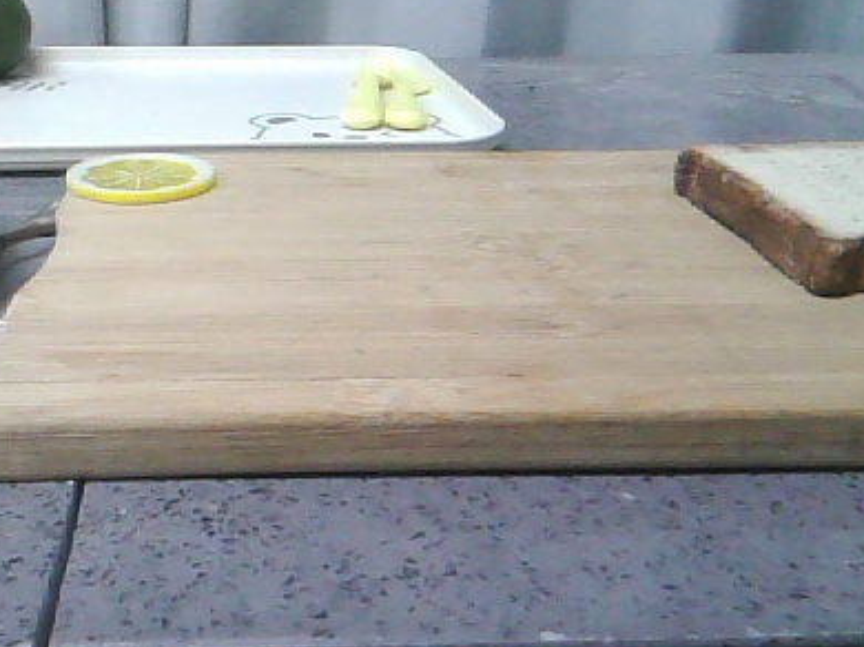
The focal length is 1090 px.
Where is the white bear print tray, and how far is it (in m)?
(348, 109), 0.567 m
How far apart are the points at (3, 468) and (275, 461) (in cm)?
6.4
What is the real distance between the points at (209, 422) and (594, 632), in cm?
9.7
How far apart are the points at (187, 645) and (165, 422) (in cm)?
6.2
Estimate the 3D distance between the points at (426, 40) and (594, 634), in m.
0.67
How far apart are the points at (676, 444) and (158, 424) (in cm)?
12.3
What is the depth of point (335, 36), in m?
0.86
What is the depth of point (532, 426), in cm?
25.6
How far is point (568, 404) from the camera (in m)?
0.26
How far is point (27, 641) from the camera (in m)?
0.21
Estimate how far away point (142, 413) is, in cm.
25.6
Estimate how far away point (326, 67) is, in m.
0.74
